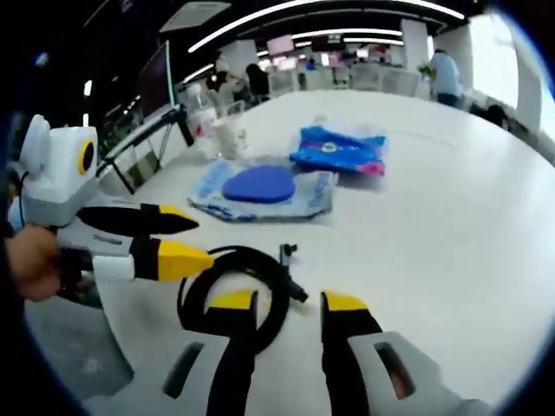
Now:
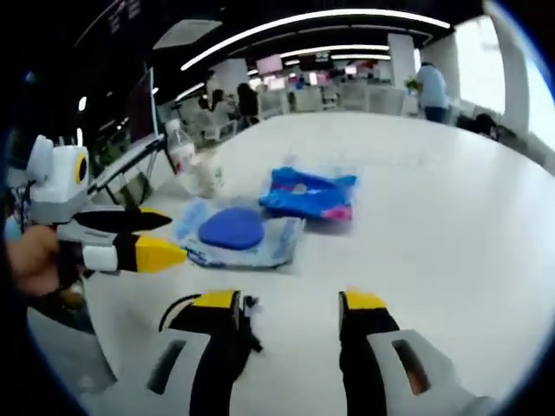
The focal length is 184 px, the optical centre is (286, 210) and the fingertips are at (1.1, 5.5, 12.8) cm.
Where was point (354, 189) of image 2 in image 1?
[383, 150]
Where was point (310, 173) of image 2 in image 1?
[339, 133]
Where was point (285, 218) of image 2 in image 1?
[317, 172]
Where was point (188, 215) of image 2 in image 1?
[210, 175]
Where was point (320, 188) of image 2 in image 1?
[350, 147]
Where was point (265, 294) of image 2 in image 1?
[302, 243]
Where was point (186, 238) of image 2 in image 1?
[208, 197]
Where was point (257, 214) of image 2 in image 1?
[287, 169]
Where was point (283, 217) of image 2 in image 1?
[314, 172]
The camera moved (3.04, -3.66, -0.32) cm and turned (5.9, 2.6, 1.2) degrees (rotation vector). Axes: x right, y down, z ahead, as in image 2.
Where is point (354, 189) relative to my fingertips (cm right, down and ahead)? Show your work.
In image 1: (383, 150)
Lens distortion: too large to triangulate
Estimated depth ≈ 22.9 cm
Right of the camera ≈ 9.0 cm
Down from the camera ≈ -2.8 cm
From the fingertips = (right, down, depth) − fingertips = (9.0, -2.8, 22.9) − (1.1, 5.5, 12.8) = (7.9, -8.3, 10.1) cm
Would closing now pinch that exact spot? no
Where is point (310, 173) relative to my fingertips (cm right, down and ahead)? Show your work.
In image 1: (339, 133)
Lens distortion: too large to triangulate
Estimated depth ≈ 26.8 cm
Right of the camera = (x − centre x) × depth / focal length = (310 − 286) × 26.8 / 184 = 3.5 cm
Down from the camera = (y − centre y) × depth / focal length = (173 − 210) × 26.8 / 184 = -5.4 cm
From the fingertips = (right, down, depth) − fingertips = (3.5, -5.4, 26.8) − (1.1, 5.5, 12.8) = (2.4, -10.9, 14.0) cm
Would closing now pinch that exact spot? no
